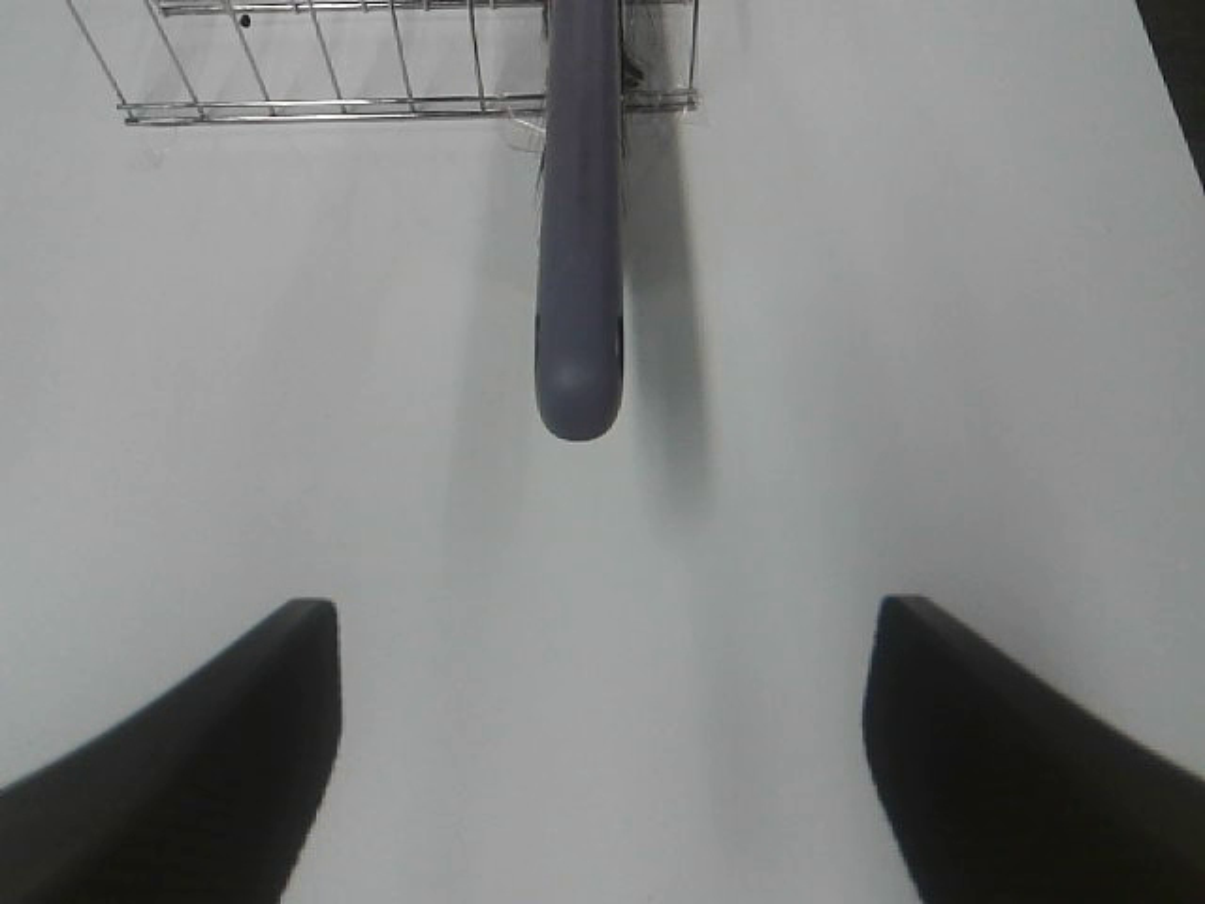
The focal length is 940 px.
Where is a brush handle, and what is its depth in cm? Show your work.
Position in the image: (578, 226)
Edges: (541, 221), (618, 221)
Span in the image = 618 - 541 = 77 px
Actual span ~ 2.5 cm
Distance from the camera = focal length * actual span / span in the image = 940 * 2.5 / 77 = 30.5 cm
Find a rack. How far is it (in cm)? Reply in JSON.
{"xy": [341, 64], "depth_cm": 51.2}
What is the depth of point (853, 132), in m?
0.487
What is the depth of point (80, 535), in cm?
38.7
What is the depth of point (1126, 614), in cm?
37.5
